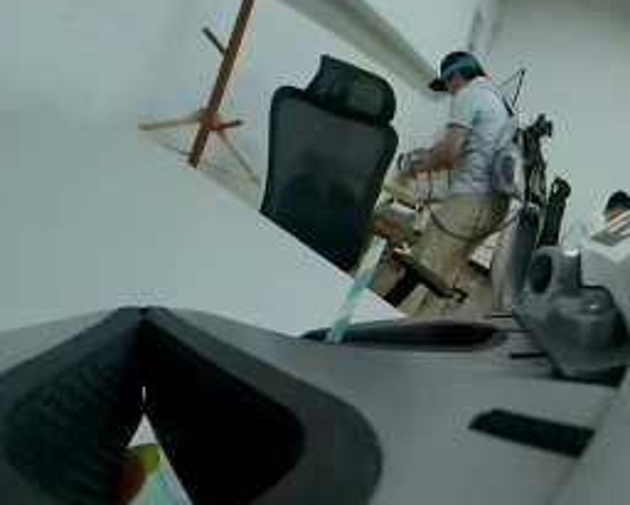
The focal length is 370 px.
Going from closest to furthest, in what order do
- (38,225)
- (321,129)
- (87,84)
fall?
(38,225), (87,84), (321,129)

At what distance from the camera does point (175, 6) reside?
896 mm

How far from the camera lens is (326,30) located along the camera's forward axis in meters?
1.58

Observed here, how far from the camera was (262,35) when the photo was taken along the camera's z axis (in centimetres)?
127.6

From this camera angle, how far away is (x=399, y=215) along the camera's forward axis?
128.18 inches

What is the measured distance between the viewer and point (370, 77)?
1258mm

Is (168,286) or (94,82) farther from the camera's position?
(94,82)

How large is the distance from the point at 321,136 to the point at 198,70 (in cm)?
46.8

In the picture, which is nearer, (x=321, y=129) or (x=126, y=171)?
(x=126, y=171)

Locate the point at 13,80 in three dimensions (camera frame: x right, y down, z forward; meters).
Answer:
(-0.704, -0.391, 0.623)

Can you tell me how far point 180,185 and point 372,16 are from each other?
148.4cm

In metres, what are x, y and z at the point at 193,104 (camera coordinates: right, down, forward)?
(-0.391, -0.497, 1.167)

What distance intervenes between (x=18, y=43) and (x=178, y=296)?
0.77 meters

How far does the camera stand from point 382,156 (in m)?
1.37

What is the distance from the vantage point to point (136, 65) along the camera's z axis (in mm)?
898

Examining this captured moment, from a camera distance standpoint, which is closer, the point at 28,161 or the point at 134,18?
the point at 28,161

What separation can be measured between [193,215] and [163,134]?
0.54 m

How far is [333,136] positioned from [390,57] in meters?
1.31

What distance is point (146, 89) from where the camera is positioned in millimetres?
974

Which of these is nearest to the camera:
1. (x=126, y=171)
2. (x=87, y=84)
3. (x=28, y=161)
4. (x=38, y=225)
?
(x=38, y=225)

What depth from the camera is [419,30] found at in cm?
207.8

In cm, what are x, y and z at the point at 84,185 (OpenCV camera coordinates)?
(-33.2, -8.5, 47.7)

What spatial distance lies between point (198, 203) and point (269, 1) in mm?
1015
